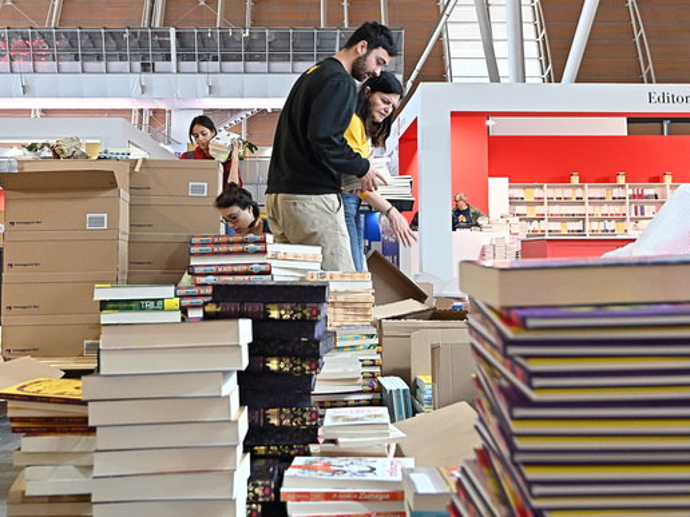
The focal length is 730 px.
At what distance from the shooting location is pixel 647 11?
16685 millimetres

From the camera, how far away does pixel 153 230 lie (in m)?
3.51

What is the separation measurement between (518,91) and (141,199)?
693cm

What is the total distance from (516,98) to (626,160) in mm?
4457

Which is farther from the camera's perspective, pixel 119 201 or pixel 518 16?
pixel 518 16

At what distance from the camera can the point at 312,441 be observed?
1694 mm

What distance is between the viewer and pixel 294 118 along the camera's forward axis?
8.47ft

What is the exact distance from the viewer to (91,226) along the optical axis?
311 centimetres

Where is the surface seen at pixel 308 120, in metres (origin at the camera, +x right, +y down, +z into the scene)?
(-0.13, -0.48, 2.53)

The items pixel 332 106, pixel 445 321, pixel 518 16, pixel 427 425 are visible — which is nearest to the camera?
pixel 427 425

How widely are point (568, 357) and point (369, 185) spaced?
6.57 ft

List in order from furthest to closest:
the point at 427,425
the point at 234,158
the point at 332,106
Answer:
the point at 234,158, the point at 332,106, the point at 427,425

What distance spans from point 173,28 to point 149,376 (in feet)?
37.4

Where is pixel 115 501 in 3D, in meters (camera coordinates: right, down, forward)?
(-0.41, 0.43, 1.30)

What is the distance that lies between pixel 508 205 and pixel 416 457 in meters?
11.0

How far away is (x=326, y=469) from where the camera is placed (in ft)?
4.81

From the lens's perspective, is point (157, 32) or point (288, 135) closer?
point (288, 135)

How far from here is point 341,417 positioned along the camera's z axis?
1.79 m

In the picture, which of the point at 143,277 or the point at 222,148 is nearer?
the point at 143,277

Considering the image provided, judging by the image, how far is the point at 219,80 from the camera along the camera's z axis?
470 inches

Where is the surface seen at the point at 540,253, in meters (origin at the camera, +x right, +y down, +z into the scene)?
(2.65, -0.08, 10.06)

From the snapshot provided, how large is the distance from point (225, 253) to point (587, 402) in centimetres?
228

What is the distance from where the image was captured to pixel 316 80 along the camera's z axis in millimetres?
2484
